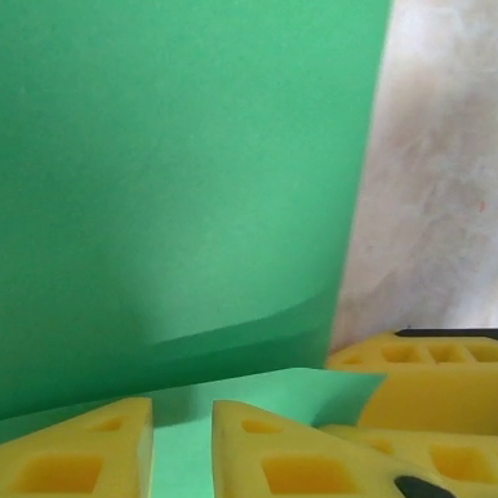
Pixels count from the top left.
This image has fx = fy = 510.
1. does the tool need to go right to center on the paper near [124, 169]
no
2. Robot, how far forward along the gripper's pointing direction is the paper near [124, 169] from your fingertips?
Something like 14 millimetres.
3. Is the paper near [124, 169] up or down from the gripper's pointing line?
It's up.
